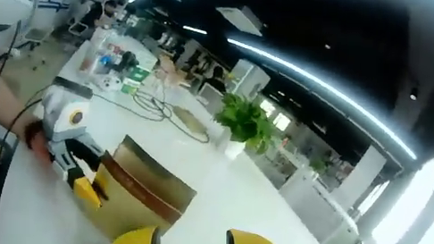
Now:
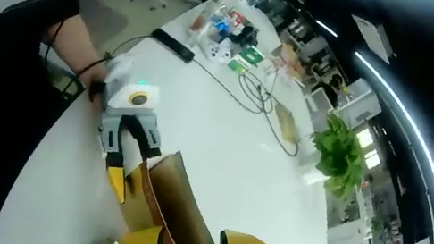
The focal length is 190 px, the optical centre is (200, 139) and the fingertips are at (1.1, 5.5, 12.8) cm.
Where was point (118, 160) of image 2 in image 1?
[79, 173]
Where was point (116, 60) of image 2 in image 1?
[48, 94]
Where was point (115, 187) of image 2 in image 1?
[88, 195]
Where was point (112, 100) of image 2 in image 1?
[56, 125]
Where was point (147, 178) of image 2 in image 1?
[118, 166]
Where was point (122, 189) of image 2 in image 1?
[95, 194]
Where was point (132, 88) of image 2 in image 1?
[70, 107]
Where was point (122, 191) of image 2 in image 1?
[96, 196]
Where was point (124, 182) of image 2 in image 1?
[93, 188]
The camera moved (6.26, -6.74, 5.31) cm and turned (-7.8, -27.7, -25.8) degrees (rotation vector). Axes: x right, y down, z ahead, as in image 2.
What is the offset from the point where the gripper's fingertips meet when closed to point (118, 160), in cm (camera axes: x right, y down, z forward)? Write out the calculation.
Same point in image 1: (79, 173)
Lens distortion: too large to triangulate
Depth ≈ 23.2 cm
Right of the camera ≈ -10.8 cm
Down from the camera ≈ 2.7 cm
From the fingertips = (right, down, depth) - fingertips = (-10.8, 2.7, 23.2) - (1.1, 5.5, 12.8) = (-11.9, -2.8, 10.4) cm
Would closing now pinch that exact spot? no
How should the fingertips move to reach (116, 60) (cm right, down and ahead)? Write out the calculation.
Same point in image 1: (48, 94)
Lens distortion: too large to triangulate
Depth ≈ 22.8 cm
Right of the camera ≈ -11.6 cm
Down from the camera ≈ -11.0 cm
From the fingertips = (right, down, depth) - fingertips = (-11.6, -11.0, 22.8) - (1.1, 5.5, 12.8) = (-12.7, -16.5, 10.0) cm
Would closing now pinch that exact spot? no
